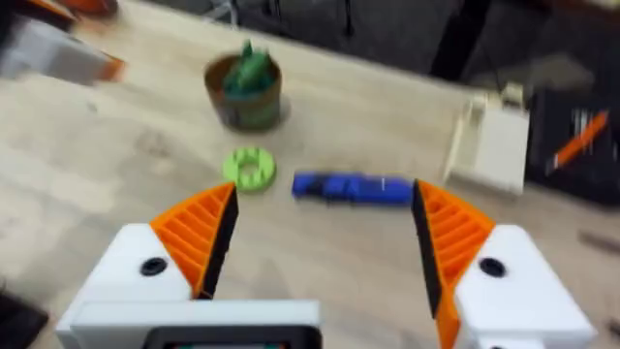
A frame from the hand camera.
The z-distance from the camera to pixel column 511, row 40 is 233.7 centimeters.
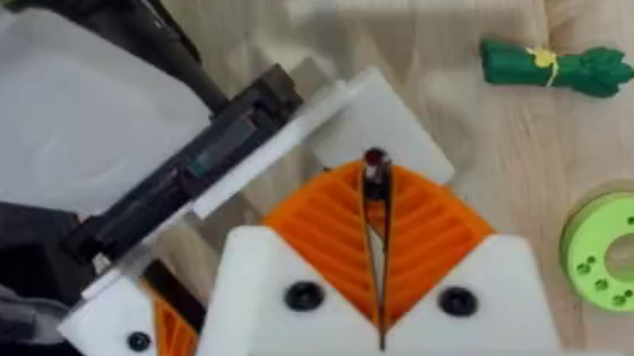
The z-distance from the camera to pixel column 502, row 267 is 12.9 centimeters.
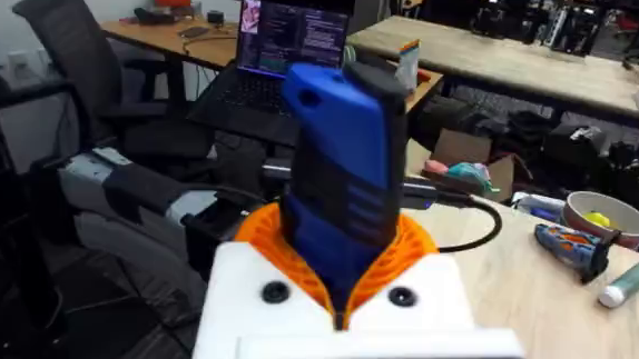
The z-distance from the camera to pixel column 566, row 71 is 211.1 centimeters.
